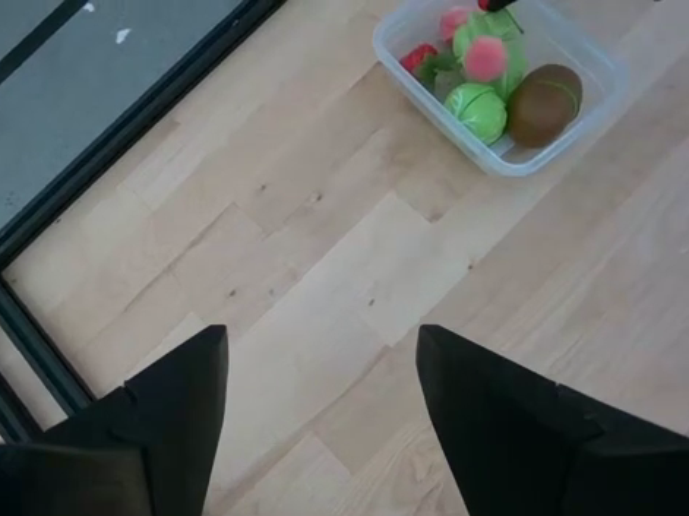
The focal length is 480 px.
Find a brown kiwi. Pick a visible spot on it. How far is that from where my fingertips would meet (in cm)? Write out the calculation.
Where the fingertips would meet: pixel (327, 350), depth ≈ 11.0 cm
Brown kiwi: pixel (544, 103), depth ≈ 35.3 cm
Forward = object depth - fingertip depth = 35.3 - 11.0 = 24.3 cm
Right of the fingertips ≈ 18.6 cm
Down from the fingertips ≈ -14.3 cm
Straight-line distance = sqrt(forward^2 + right^2 + down^2) = sqrt(24.3^2 + 18.6^2 + (-14.3)^2) = 33.8 cm
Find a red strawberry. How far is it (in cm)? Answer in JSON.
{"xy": [411, 60], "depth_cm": 40.2}
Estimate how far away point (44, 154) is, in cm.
144.3
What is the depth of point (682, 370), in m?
0.347
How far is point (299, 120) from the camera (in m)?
0.431
